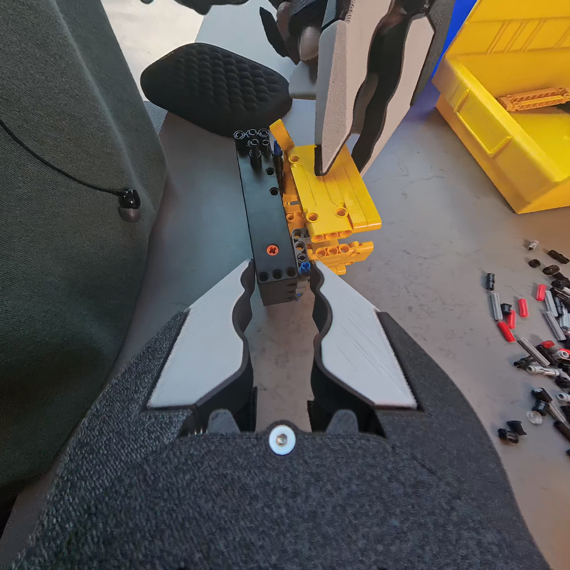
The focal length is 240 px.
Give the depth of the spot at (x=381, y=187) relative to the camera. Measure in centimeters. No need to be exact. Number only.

26

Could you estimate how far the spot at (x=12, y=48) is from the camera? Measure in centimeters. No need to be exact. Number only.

11

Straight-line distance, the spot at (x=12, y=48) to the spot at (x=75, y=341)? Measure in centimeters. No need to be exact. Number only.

15

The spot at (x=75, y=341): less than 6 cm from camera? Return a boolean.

False

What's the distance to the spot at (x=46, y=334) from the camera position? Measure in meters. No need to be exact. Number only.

0.13

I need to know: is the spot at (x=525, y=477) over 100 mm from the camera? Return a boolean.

True

